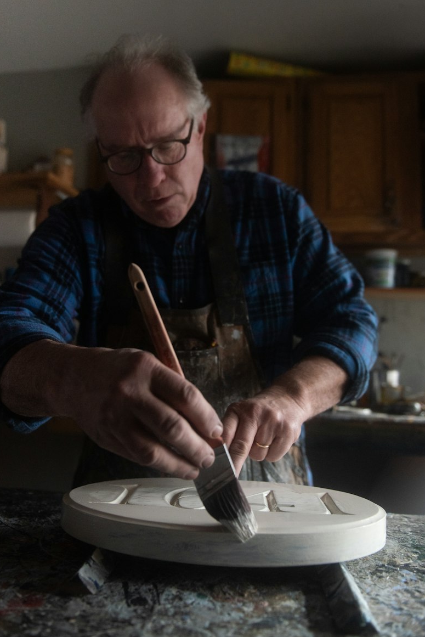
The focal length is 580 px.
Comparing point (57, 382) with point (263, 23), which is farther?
point (263, 23)

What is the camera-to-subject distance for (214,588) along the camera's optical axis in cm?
66

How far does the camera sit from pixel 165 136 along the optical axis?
47.7 inches

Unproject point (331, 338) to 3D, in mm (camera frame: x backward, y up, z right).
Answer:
(-1209, -40, 246)

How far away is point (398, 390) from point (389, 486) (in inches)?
22.2

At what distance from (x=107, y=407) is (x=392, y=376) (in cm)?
241

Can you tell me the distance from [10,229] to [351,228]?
164cm

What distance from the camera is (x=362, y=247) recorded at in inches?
124

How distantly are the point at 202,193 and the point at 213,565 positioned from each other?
91 centimetres

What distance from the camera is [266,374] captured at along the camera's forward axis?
135cm

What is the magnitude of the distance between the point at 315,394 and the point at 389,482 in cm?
148

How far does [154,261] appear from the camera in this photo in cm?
133

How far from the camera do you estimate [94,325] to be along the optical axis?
1325 mm

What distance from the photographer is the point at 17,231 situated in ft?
7.90

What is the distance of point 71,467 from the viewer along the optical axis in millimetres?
2968

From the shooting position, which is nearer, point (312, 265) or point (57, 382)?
point (57, 382)

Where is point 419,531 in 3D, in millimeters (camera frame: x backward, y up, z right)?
(-958, -343, 332)

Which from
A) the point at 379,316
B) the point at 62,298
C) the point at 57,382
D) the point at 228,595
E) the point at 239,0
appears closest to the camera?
the point at 228,595

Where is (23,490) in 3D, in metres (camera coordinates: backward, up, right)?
(-1.12, -0.33, -0.37)

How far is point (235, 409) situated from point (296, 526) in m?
0.26

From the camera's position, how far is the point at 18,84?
3178 millimetres

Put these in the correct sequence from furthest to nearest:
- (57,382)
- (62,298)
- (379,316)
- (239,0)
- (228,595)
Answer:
(379,316) → (239,0) → (62,298) → (57,382) → (228,595)

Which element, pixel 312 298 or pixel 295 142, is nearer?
pixel 312 298
